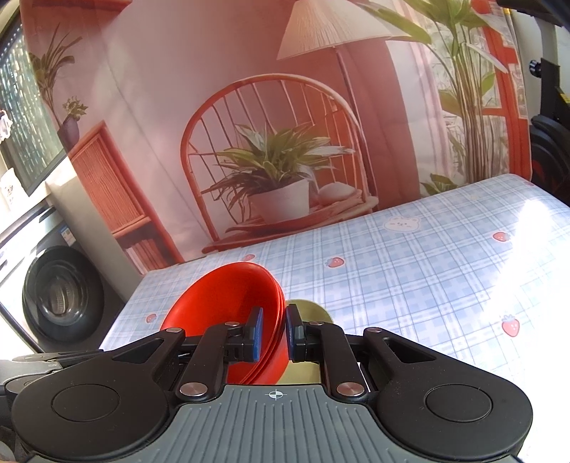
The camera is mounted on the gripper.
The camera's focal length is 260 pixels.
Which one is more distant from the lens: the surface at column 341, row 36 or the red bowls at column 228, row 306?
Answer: That's the surface at column 341, row 36.
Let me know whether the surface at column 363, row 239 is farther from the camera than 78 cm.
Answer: No
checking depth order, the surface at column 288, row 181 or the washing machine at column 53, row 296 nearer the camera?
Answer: That would be the surface at column 288, row 181.
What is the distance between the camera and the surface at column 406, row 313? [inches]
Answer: I'd estimate 11.3 in.
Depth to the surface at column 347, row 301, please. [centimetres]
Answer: 34.5 cm or so.
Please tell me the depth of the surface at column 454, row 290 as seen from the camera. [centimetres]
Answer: I'd estimate 27.6 cm.
